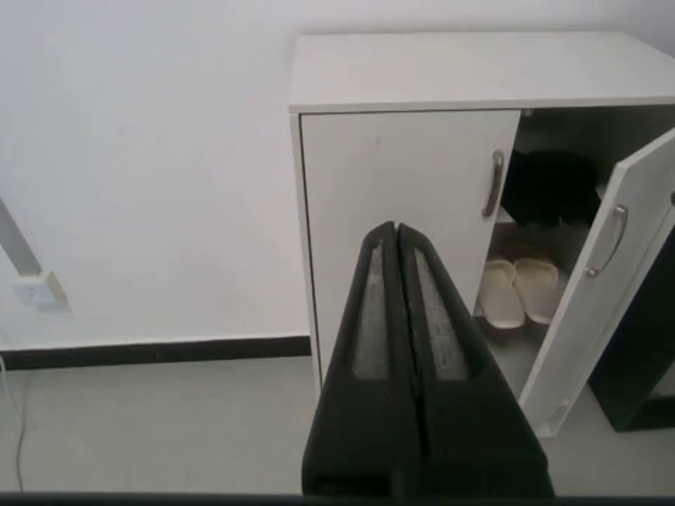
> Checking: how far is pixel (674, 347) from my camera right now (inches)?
30.8
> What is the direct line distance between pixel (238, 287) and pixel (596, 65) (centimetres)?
78.1
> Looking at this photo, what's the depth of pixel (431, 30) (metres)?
0.701
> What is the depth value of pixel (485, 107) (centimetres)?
48.7
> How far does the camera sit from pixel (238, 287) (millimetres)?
1030
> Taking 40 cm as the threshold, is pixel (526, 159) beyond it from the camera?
Yes.
